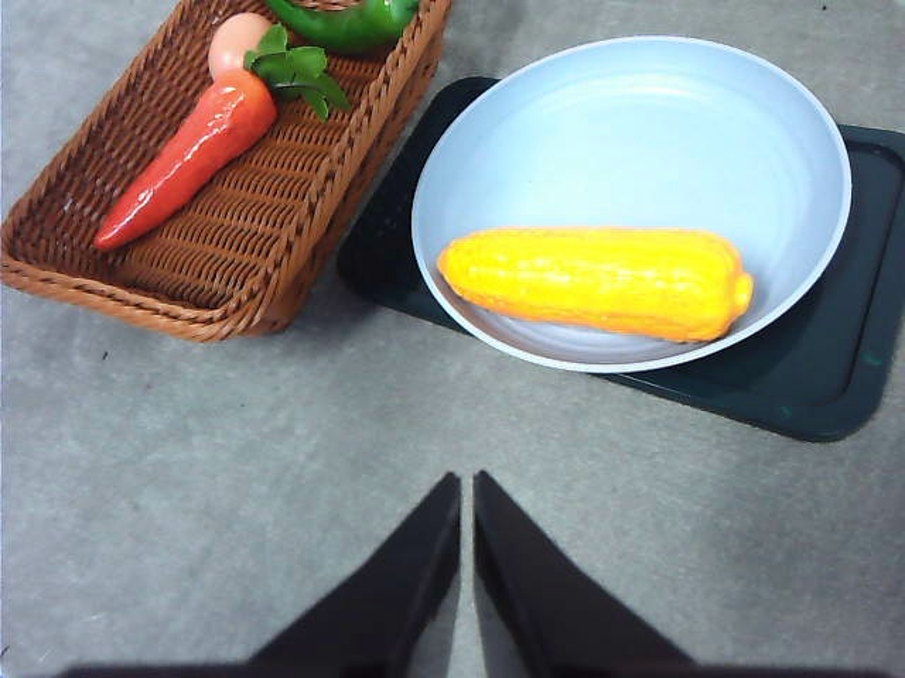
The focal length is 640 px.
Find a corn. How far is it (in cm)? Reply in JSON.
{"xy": [594, 283], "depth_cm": 26.4}
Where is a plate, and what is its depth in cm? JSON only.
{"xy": [637, 99], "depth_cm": 34.7}
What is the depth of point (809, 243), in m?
0.272
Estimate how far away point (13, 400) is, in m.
0.378
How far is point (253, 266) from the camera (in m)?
0.361
